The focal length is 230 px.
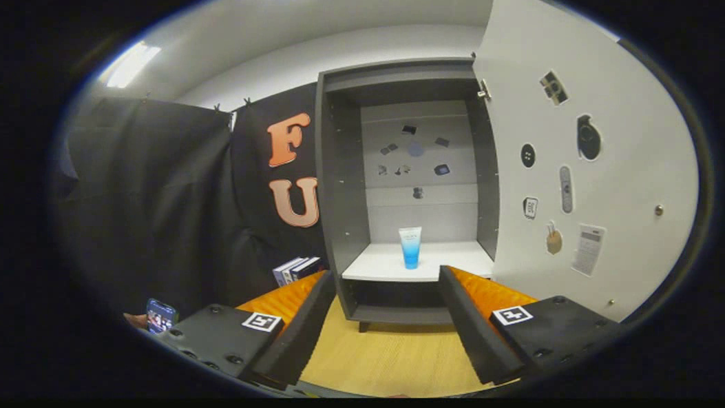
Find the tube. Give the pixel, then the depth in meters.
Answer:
[411, 247], 0.571 meters

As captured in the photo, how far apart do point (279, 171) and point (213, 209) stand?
1.548 ft

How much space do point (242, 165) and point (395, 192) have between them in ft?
3.072

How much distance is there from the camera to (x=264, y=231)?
1180 millimetres

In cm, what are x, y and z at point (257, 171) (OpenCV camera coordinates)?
(-59.8, -20.4, 116.6)

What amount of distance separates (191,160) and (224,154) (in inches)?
9.17

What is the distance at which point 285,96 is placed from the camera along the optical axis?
3.724 feet

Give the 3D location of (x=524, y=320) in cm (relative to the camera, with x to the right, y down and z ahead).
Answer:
(6.5, 5.7, 6.3)

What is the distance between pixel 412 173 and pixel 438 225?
0.769 feet

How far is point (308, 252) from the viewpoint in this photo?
3.628 ft

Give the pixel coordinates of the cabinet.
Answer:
(337, 166)

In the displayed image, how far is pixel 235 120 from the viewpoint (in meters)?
1.207

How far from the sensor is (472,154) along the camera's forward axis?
70.7 centimetres

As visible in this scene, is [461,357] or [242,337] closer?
[242,337]

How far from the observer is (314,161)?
1.045m

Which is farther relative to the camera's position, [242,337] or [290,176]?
[290,176]

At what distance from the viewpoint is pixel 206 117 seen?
103.6cm

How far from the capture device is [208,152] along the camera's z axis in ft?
3.473

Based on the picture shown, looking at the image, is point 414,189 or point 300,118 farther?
point 300,118
